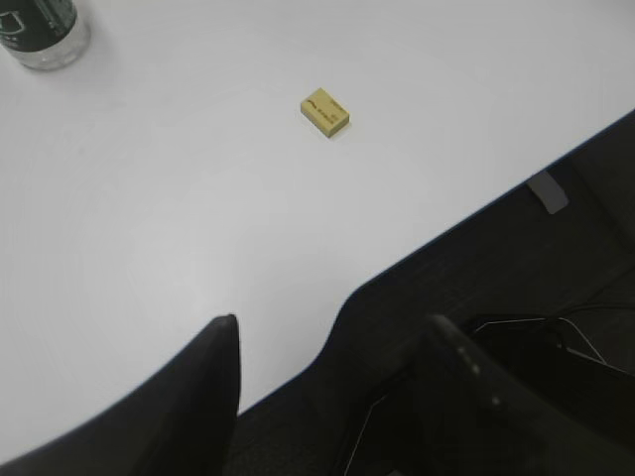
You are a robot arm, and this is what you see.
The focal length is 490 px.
end effector lateral offset to the bottle - left 19 centimeters
the bottle vertical misalignment, end effector frame - up 7 centimeters
finger-to-eraser gap - 26 centimeters
end effector to the bottle axial - 26 centimeters
